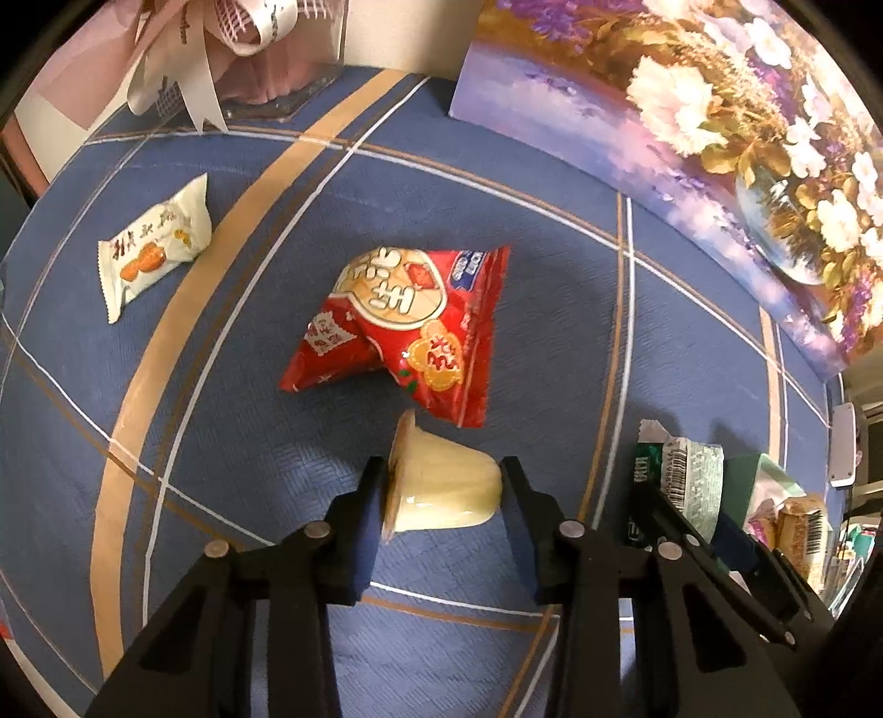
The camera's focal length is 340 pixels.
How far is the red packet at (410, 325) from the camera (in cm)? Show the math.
True span ~ 5.7 cm
Endpoints: (318, 312), (492, 337)
Span in pixels = sqrt((492 - 318)**2 + (337 - 312)**2) = 176 px
Depth = focal length * true span / span in pixels = 340 * 5.7 / 176 = 11.0 cm
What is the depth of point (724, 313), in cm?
20.7
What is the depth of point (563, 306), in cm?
17.3
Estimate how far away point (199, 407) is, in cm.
12.7
